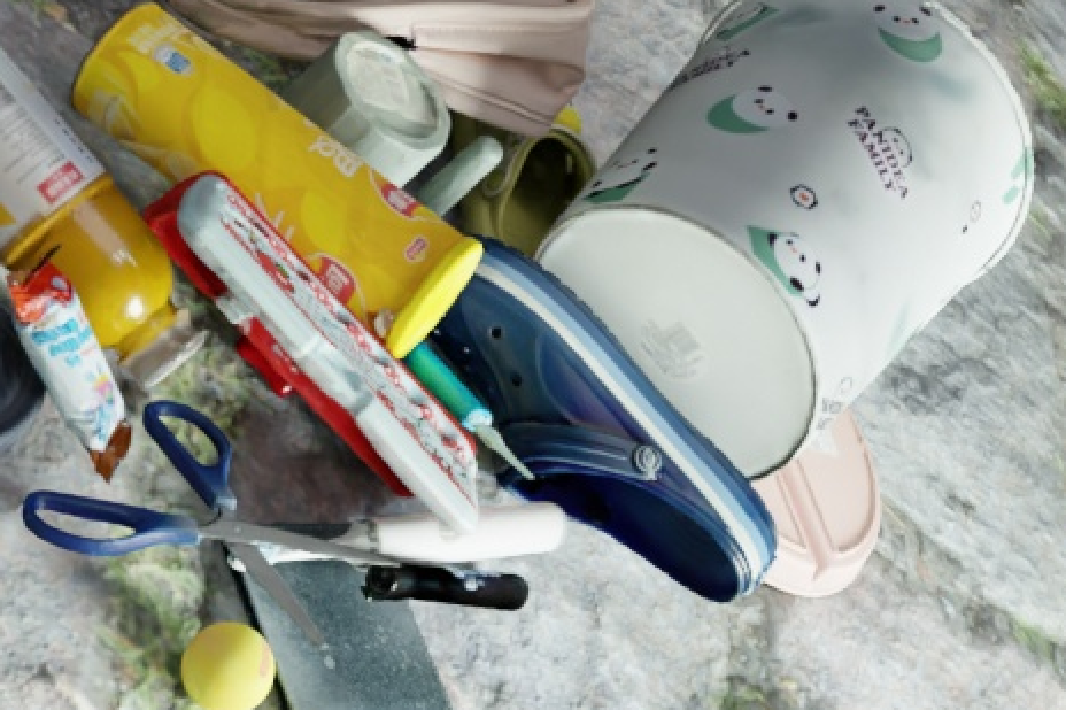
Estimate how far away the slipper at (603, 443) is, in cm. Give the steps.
Edge pixels: (457, 296), (738, 599)
Physical span across the line of sight: about 22.3 cm
Span in pixels = sqrt((738 - 457)^2 + (599 - 296)^2) = 413 px
Focal length: about 2110 px
Distance from the camera = focal length * physical span / span in pixels = 2110 * 22.3 / 413 = 113.9 cm
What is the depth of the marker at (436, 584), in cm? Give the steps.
Edge pixels: (363, 579), (529, 592)
Physical span across the line of sight: about 8.2 cm
Span in pixels = sqrt((529 - 363)^2 + (592 - 579)^2) = 167 px
Distance from the camera = focal length * physical span / span in pixels = 2110 * 8.2 / 167 = 103.6 cm
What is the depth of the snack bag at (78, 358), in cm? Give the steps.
Edge pixels: (12, 276), (112, 477)
Physical span across the line of sight: about 9.8 cm
Span in pixels = sqrt((112 - 12)^2 + (477 - 276)^2) = 225 px
Distance from the camera = focal length * physical span / span in pixels = 2110 * 9.8 / 225 = 91.9 cm
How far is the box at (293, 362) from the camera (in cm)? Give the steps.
Edge pixels: (165, 192), (474, 525)
Physical span across the line of sight: about 21.6 cm
Span in pixels = sqrt((474 - 165)^2 + (525 - 192)^2) = 454 px
Distance from the camera = focal length * physical span / span in pixels = 2110 * 21.6 / 454 = 100.4 cm
